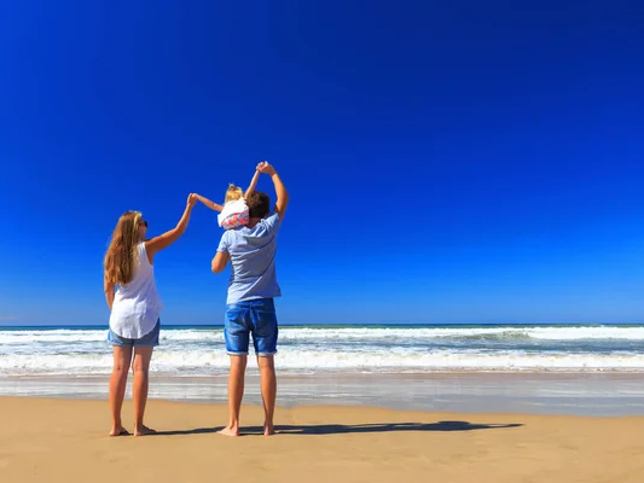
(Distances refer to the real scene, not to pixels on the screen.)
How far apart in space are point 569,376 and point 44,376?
339 inches

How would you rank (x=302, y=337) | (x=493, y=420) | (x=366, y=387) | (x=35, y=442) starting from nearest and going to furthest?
(x=35, y=442)
(x=493, y=420)
(x=366, y=387)
(x=302, y=337)

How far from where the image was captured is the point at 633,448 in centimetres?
293

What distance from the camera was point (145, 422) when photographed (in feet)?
12.5

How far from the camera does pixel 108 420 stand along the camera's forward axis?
12.8 feet

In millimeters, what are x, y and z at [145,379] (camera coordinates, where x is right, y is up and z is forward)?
(-1245, -978, 3150)

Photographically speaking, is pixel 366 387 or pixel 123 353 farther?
pixel 366 387

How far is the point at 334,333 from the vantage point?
1054 inches

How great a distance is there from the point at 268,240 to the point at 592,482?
7.42 ft

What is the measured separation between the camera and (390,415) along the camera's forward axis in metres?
4.20

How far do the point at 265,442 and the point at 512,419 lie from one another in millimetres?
2330

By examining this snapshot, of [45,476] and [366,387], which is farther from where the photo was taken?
[366,387]

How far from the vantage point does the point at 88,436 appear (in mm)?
3145

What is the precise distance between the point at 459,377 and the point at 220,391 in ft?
12.4

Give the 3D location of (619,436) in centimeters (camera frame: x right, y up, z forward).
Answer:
(214, -141, 329)

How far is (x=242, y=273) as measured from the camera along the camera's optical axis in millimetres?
3149

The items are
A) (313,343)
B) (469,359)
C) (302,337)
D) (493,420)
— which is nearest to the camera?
(493,420)

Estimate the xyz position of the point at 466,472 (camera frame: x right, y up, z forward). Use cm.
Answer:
(74, -119, 232)

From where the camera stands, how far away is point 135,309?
3083 mm

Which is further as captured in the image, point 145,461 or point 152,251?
point 152,251

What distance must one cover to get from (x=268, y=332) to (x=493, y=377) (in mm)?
5403

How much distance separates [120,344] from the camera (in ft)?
10.2

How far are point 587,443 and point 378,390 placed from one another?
3.07 meters
